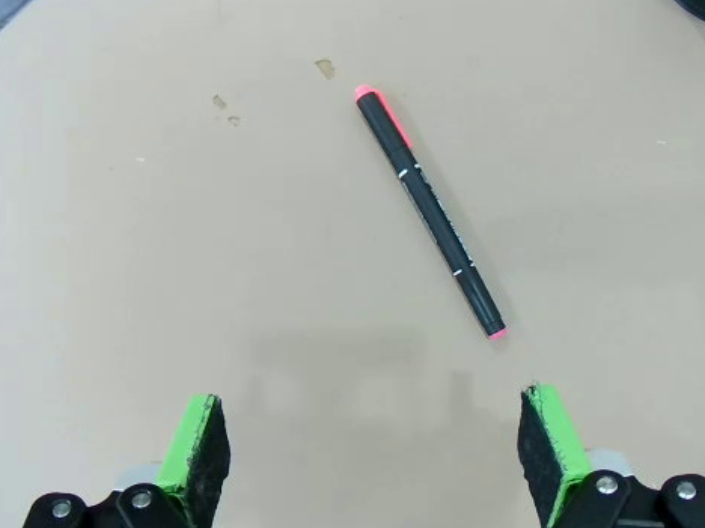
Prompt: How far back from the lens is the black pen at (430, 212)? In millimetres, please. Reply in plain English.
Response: The black pen at (430, 212) sits 244 mm from the camera.

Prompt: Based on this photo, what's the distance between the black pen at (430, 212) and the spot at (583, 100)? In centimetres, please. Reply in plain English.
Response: The distance separating the black pen at (430, 212) and the spot at (583, 100) is roughly 9.7 cm.

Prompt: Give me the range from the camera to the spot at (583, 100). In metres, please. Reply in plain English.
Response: The spot at (583, 100) has a depth from the camera of 0.244 m.

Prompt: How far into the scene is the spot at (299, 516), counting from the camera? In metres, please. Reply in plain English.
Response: From where the picture was taken, the spot at (299, 516) is about 0.247 m away.

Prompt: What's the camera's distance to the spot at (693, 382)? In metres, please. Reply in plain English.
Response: In camera coordinates, the spot at (693, 382) has a depth of 0.224 m.

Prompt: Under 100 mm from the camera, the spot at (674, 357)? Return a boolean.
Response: False

